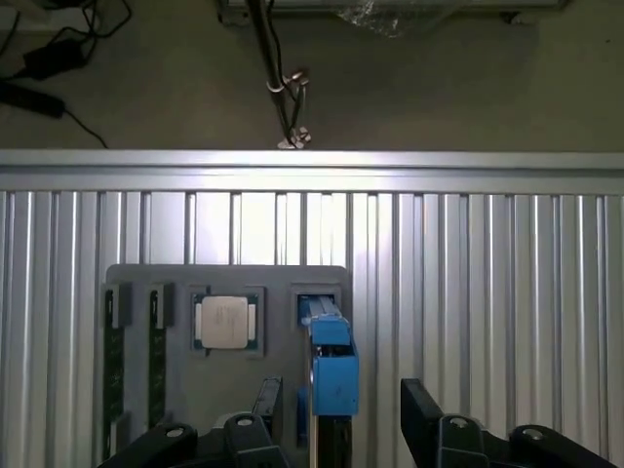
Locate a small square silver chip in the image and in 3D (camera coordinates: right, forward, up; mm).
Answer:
[225, 322], at (-68, 305, -67)

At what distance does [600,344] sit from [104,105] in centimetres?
130.5

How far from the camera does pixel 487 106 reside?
45.92 inches

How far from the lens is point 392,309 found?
1.077 feet

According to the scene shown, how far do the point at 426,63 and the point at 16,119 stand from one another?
1266mm

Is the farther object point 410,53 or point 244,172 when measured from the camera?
point 410,53

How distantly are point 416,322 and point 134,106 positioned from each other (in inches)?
44.99

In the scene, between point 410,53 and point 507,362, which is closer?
point 507,362

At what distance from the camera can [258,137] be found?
115.7 centimetres

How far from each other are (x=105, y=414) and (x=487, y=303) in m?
0.323

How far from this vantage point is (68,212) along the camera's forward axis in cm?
33.1

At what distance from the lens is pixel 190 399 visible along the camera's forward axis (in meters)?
0.317

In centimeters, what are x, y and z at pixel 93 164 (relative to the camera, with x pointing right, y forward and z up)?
(-19.0, 33.1, 6.5)

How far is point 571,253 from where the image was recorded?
33.2 centimetres

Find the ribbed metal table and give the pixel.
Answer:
(468, 253)

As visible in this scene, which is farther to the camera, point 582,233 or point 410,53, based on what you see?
point 410,53

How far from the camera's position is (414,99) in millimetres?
1162

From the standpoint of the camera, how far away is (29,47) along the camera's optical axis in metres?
1.162

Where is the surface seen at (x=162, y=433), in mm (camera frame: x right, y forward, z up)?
(-35, 90, -46)
